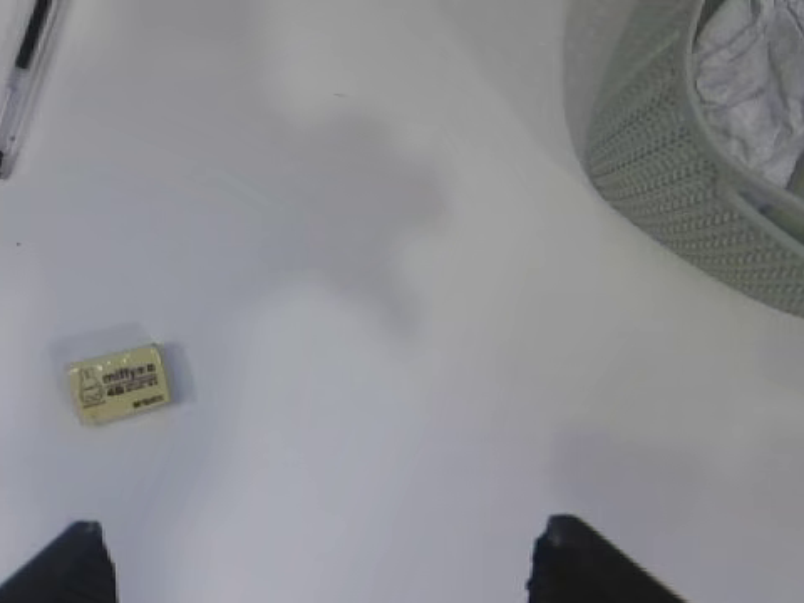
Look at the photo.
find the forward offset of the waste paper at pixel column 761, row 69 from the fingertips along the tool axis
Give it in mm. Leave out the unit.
207
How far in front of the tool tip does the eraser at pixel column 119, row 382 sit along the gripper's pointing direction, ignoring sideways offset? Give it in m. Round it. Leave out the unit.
0.16
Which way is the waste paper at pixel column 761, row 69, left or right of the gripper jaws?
right
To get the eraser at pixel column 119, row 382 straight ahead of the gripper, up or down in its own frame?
down
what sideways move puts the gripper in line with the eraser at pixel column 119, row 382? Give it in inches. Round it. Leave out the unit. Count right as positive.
-3
